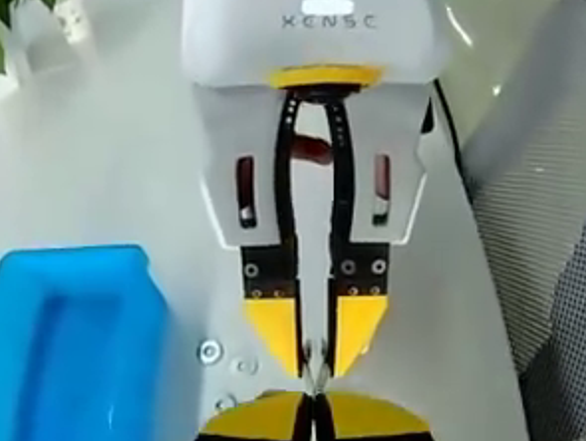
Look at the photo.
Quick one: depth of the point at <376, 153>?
That's 147 millimeters.
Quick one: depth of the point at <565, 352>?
That's 210 millimeters.
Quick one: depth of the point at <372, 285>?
That's 162 millimeters.
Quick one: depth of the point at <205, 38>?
That's 81 millimeters.
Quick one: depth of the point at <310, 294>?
That's 261 millimeters.
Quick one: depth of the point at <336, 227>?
That's 162 millimeters.
